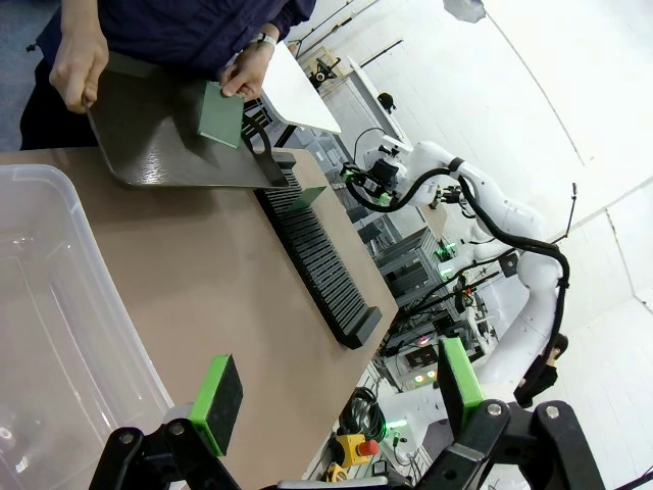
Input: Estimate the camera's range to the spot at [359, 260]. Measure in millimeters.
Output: roughly 1070 millimeters
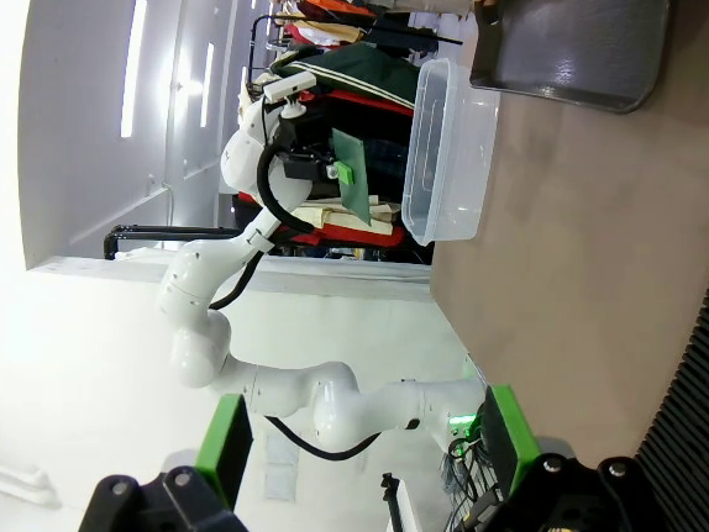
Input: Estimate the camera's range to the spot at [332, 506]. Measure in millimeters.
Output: roughly 2377 millimeters
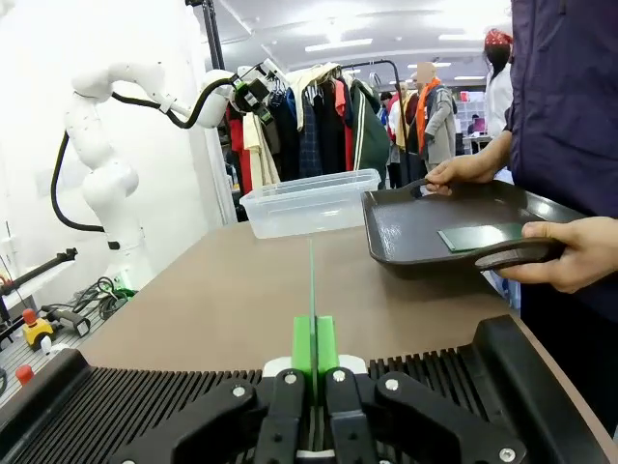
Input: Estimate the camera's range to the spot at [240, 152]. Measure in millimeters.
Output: roughly 2103 millimeters
